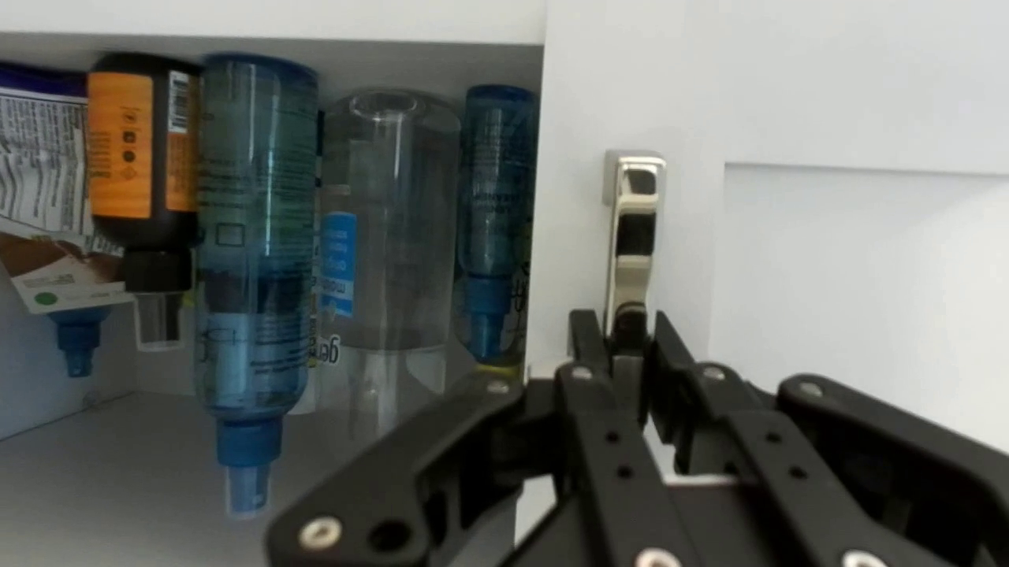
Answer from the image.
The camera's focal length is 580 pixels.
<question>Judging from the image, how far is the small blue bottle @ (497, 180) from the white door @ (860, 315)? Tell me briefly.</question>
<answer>Estimated: 152 mm.</answer>
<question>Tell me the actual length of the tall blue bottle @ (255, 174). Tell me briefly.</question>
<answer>Looks like 196 mm.</answer>
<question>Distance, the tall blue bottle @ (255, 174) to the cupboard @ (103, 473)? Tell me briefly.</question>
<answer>Around 261 mm, point to point.</answer>
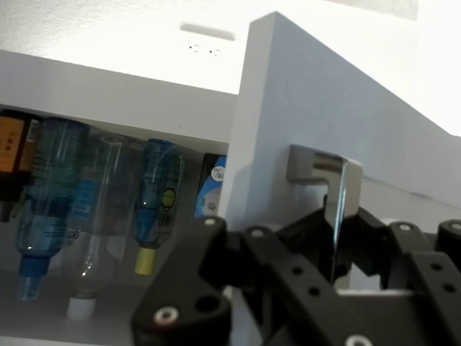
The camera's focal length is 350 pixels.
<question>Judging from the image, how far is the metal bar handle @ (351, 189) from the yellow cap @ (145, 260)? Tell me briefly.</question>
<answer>Estimated: 423 mm.</answer>
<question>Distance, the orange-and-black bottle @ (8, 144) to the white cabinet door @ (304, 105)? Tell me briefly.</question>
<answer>Around 359 mm, point to point.</answer>
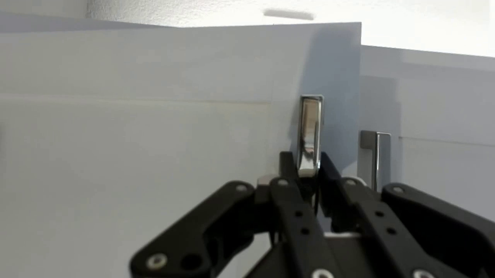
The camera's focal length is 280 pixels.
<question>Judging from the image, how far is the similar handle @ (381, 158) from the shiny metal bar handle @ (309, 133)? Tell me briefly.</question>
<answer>Estimated: 138 mm.</answer>
